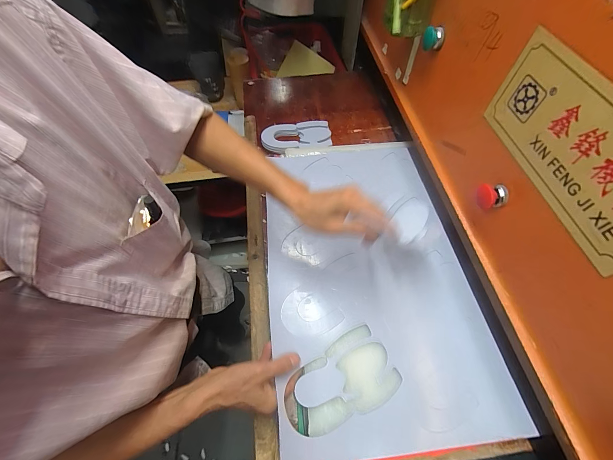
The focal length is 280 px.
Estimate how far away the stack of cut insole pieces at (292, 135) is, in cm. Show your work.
Endpoints: (260, 141), (331, 133)
Actual size ≈ 19.2 cm
Size in the image = √((331 − 260)² + (141 − 133)²) = 71 px
Depth = focal length × actual size / size in the image = 280 × 19.2 / 71 = 75.7 cm
